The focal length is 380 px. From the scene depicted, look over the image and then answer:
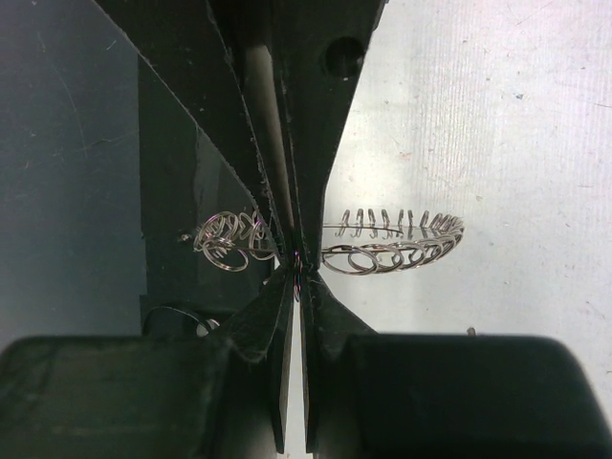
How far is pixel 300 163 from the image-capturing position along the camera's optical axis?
0.315 feet

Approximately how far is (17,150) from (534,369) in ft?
1.881

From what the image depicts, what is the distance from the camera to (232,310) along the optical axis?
0.409 metres

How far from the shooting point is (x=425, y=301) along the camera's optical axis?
361 millimetres

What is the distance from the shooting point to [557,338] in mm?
337

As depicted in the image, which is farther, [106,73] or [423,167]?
[106,73]

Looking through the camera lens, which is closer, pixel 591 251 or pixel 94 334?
pixel 591 251

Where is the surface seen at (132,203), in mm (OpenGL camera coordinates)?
(-195, 28, -426)

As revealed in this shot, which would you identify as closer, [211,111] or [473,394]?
[473,394]

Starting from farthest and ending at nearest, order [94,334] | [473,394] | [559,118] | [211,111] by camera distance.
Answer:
1. [94,334]
2. [559,118]
3. [211,111]
4. [473,394]

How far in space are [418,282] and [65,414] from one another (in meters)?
0.357

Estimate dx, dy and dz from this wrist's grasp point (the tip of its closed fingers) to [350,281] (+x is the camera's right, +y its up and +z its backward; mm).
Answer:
(49, -34, -226)

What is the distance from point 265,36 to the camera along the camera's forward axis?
7.2 centimetres

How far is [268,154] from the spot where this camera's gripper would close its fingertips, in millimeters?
66

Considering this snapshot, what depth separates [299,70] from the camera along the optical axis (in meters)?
0.076

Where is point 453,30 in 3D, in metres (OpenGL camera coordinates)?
(0.134, 0.177, -0.333)

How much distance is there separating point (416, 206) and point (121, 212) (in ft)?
1.062

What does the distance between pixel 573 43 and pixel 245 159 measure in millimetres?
353

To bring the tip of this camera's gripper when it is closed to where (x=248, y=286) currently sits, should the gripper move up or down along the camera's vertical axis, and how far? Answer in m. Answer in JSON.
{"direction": "down", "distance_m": 0.043}

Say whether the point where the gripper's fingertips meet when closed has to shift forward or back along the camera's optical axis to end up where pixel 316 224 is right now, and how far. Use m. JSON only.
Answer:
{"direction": "back", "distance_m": 0.034}

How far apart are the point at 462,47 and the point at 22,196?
521 millimetres

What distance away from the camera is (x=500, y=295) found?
344 mm

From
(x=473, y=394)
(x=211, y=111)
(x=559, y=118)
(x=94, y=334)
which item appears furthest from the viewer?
(x=94, y=334)

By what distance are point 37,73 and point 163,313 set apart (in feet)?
1.047

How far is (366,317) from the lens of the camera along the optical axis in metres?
0.375

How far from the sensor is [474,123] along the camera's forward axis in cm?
33.7

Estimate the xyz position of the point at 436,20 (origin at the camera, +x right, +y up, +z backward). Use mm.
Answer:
(119, 187, -336)
